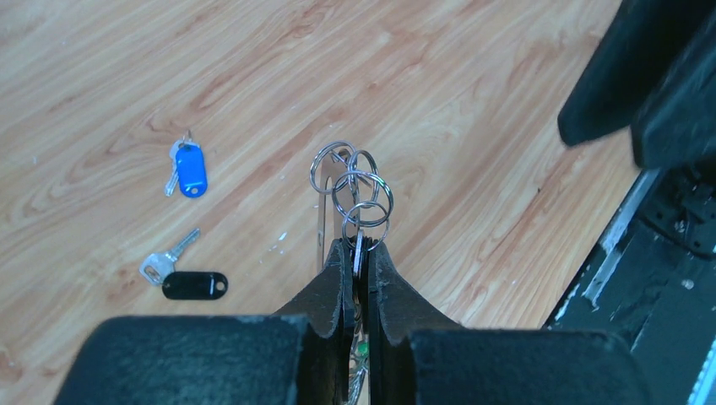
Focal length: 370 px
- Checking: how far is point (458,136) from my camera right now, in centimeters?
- About 36.0 centimeters
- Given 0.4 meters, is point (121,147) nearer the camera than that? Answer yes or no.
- Yes
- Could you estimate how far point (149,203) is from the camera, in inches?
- About 11.9 inches
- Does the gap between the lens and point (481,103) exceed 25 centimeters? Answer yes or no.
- Yes
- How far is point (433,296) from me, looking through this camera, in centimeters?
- About 30.2 centimeters
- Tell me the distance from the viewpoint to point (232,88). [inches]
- About 13.8 inches
